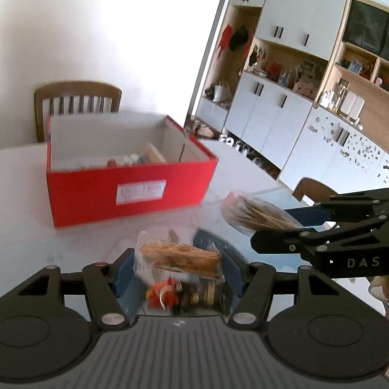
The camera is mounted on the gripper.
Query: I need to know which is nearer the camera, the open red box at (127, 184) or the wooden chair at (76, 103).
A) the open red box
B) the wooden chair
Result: A)
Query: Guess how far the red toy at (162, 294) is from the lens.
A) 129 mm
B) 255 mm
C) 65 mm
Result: B)
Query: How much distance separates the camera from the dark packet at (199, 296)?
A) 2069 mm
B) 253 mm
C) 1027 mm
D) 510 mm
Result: B)
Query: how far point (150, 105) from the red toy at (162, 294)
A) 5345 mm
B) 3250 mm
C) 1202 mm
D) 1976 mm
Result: C)
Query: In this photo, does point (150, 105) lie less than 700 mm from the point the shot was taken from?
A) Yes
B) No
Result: B)
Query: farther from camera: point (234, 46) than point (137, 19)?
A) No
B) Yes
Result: B)
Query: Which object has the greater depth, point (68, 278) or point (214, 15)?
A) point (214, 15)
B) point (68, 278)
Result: A)
